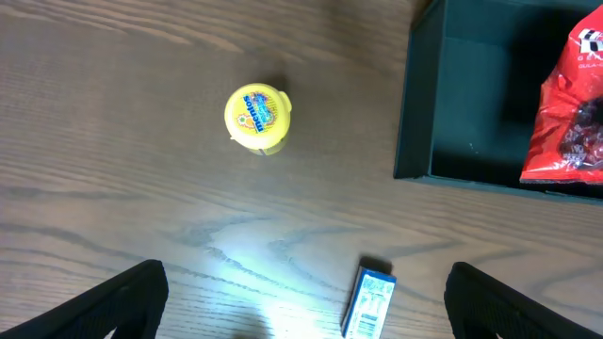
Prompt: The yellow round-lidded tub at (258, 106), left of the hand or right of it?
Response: The yellow round-lidded tub? left.

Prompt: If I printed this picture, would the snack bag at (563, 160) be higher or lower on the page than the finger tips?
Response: The snack bag at (563, 160) is higher in the picture.

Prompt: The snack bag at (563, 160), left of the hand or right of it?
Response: The snack bag? right.

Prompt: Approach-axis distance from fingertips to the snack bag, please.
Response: Something like 6.5 inches.

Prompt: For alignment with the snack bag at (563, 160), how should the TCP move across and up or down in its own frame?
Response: The gripper should go 8.8 inches right and 1.4 inches down.

